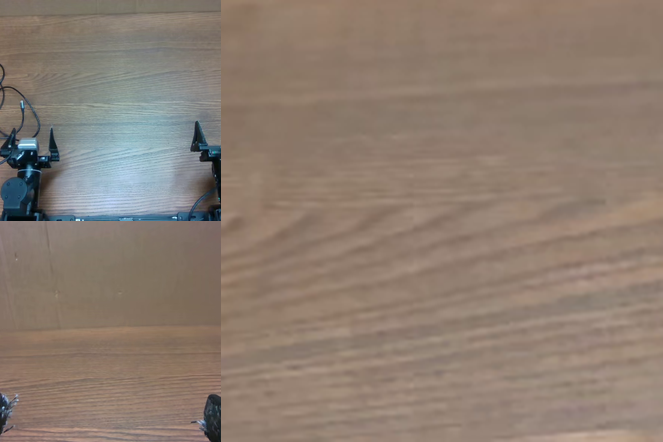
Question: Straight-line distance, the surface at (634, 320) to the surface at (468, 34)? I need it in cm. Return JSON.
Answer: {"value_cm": 22.6}

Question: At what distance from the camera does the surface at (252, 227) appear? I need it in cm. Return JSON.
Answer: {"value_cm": 39.6}

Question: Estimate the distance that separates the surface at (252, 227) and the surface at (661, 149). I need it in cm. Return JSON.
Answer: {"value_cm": 18.0}

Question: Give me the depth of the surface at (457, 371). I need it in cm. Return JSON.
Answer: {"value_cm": 33.6}

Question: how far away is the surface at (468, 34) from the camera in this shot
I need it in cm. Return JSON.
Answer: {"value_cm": 52.9}

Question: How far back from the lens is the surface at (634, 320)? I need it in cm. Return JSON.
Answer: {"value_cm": 35.5}

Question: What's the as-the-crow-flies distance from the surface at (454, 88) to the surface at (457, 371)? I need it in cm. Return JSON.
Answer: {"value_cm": 18.7}

